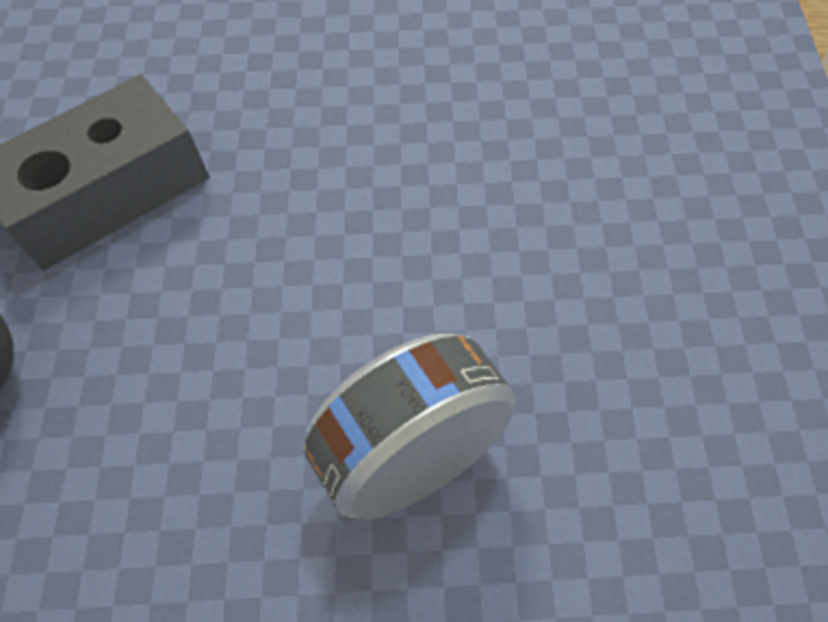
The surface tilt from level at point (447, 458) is 90°.
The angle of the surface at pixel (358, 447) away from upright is 53°.
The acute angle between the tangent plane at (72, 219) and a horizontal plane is 90°.
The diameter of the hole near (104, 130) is 18 millimeters.
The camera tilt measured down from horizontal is 60°.
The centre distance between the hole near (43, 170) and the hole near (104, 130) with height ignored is 36 millimeters.
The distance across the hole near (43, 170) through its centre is 26 millimeters.
